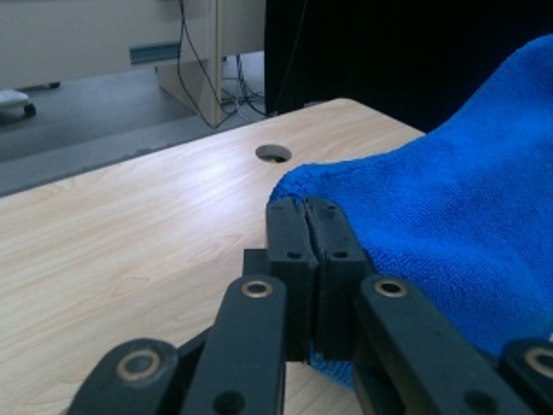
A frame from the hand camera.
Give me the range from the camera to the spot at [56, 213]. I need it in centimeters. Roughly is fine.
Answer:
Depth: 37 cm.
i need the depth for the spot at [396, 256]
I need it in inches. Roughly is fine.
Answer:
Depth: 5 in.
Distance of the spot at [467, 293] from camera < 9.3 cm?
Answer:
No.
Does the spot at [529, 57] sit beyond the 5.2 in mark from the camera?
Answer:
Yes.
